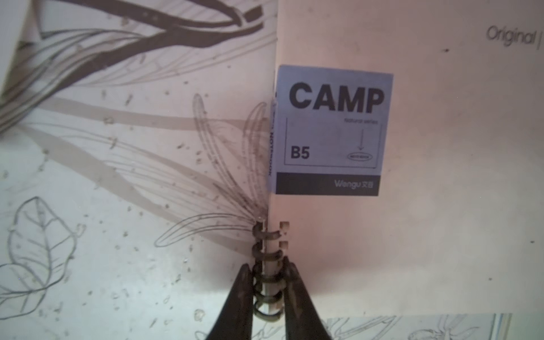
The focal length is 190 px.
1. If this photo were rotated a quarter turn anticlockwise, which part would the large notebook located at (x=441, y=176) end up in, bottom or top?
top
2. If a scanner bar swept this photo starting at its right side, which would it pass over sooner, the blue CAMP label located at (x=332, y=129) or the large notebook located at (x=441, y=176)?
the large notebook
